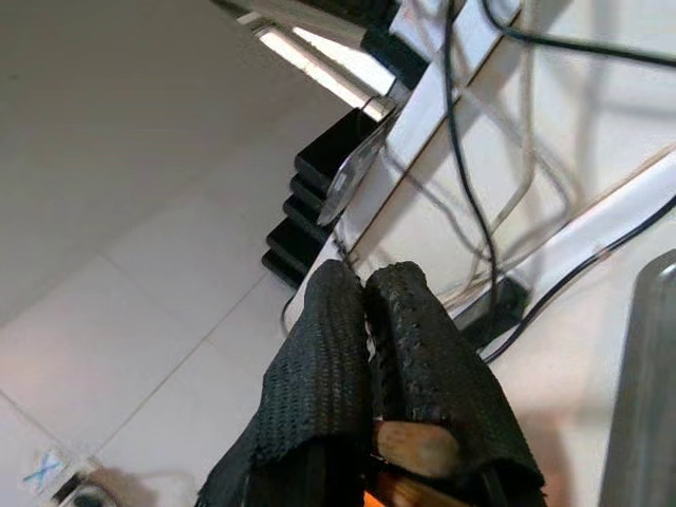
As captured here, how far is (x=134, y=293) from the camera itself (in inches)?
34.94

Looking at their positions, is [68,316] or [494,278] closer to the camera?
[494,278]

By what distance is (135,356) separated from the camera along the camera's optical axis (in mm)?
844

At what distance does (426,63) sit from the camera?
0.431m

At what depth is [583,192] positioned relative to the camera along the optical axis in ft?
1.275

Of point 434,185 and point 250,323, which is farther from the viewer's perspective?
point 250,323

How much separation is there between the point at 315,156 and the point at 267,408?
0.589 metres

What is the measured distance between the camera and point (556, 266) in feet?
1.433

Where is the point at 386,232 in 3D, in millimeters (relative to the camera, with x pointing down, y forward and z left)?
(-20, 587, -69)

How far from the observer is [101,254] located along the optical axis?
90.7cm

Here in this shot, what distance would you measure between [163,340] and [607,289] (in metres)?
0.786

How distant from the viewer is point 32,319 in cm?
84.2

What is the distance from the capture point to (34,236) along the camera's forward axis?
898mm

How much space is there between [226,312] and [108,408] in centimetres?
28.1

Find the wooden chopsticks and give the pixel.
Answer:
(417, 449)

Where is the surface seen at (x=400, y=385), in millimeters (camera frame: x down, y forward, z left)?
(21, 63, -10)

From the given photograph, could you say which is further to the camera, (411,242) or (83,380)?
(83,380)

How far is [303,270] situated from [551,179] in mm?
509
